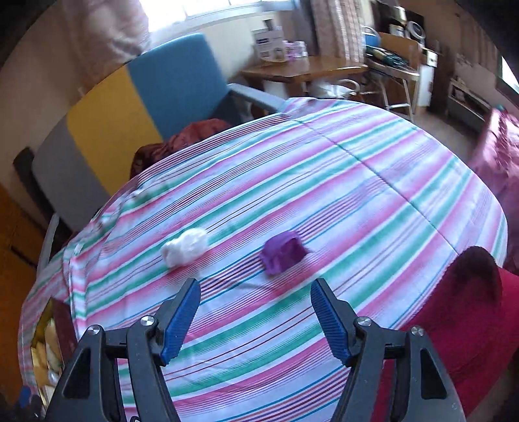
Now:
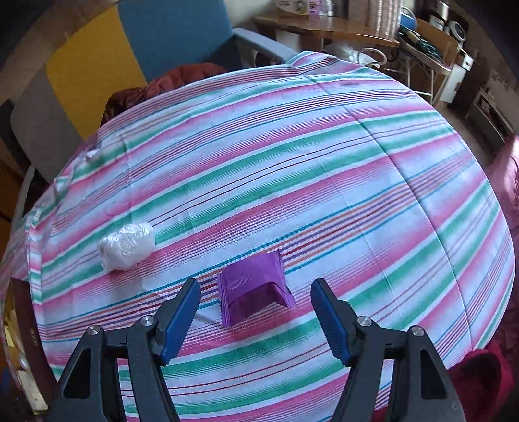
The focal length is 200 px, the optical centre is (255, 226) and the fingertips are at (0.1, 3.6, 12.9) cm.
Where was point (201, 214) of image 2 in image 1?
[240, 220]
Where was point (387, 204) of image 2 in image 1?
[364, 191]
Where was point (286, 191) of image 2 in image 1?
[295, 197]
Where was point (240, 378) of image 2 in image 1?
[284, 325]
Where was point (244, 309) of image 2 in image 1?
[282, 271]
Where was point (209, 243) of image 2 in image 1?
[249, 237]
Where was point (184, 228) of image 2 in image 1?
[228, 232]
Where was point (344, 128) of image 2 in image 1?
[328, 151]
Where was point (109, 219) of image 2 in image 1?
[162, 237]
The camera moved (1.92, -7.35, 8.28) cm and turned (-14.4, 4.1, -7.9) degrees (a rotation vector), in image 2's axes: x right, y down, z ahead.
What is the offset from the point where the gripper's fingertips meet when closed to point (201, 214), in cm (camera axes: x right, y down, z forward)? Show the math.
Same point in image 1: (240, 220)
Lens distortion: small
With the camera's turn undone = (240, 220) rotated by (14.4, -4.1, 7.9) degrees = (229, 165)
Shift in y = 165 - 214 = -49 px
Pixels from centre = 165 - 226 = -61 px
Depth = (focal length * move down - pixels from centre * move ahead) / shift = (200 * (-7.35) - (-61) * 8.28) / (-49) = (-1470 - (-505.08)) / (-49) = -964.92 / (-49) = 19.7 cm
Right of the camera ≈ -5.5 cm
Down from the camera ≈ -1.3 cm
From the fingertips = (right, down, depth) - fingertips = (-5.5, -1.3, 19.7) - (0.1, 3.6, 12.9) = (-5.6, -4.9, 6.8) cm
Is that point where the fingertips would close? no
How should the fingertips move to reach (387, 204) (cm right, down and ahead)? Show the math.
Same point in image 1: (364, 191)
Lens distortion: significant, but it mostly cancels in the depth
With the camera's turn undone = (364, 191) rotated by (14.4, -4.1, 7.9) degrees = (360, 154)
Shift in y = 154 - 204 = -50 px
Pixels from centre = 154 - 226 = -72 px
Depth = (focal length * move down - pixels from centre * move ahead) / shift = (200 * (-7.35) - (-72) * 8.28) / (-50) = (-1470 - (-596.16)) / (-50) = -873.84 / (-50) = 17.5 cm
Right of the camera ≈ 13.8 cm
Down from the camera ≈ -2.3 cm
From the fingertips = (right, down, depth) - fingertips = (13.8, -2.3, 17.5) - (0.1, 3.6, 12.9) = (13.7, -5.9, 4.6) cm
Is that point where the fingertips would close? no
